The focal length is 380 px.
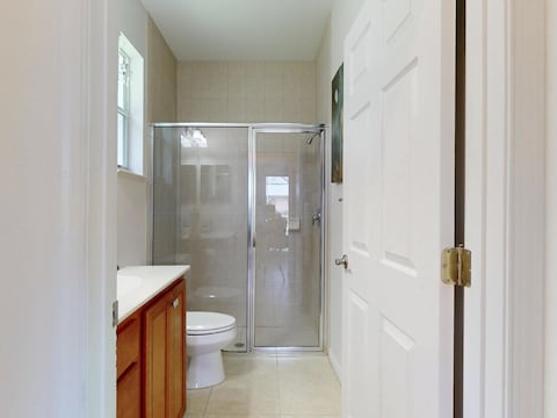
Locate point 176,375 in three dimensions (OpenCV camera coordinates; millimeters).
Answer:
(-494, 808, 1850)

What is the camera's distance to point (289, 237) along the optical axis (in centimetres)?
348

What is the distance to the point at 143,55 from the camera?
2682mm

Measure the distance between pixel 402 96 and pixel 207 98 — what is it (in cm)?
293

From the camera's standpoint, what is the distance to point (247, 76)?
372 centimetres

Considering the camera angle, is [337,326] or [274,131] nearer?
[337,326]

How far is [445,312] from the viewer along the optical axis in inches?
34.0

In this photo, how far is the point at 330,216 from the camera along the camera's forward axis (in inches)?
119

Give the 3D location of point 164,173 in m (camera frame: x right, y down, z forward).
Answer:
(-0.97, -0.30, 3.23)

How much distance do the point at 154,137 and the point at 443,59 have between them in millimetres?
2539

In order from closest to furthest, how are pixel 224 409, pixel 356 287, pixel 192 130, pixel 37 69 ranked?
pixel 37 69 < pixel 356 287 < pixel 224 409 < pixel 192 130

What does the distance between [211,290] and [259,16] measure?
231 cm

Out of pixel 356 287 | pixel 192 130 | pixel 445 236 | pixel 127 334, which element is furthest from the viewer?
pixel 192 130

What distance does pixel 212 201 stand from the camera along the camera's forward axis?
347 cm

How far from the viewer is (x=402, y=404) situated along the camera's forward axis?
1100mm

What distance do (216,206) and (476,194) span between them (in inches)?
113

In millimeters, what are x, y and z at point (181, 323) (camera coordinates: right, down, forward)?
(-498, 585, 1953)

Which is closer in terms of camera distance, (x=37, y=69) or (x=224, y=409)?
(x=37, y=69)

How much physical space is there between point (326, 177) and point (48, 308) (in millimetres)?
2660

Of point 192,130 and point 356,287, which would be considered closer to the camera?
point 356,287

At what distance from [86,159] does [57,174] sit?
7 centimetres

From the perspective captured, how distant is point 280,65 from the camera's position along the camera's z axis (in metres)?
3.73

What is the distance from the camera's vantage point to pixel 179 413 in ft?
6.29
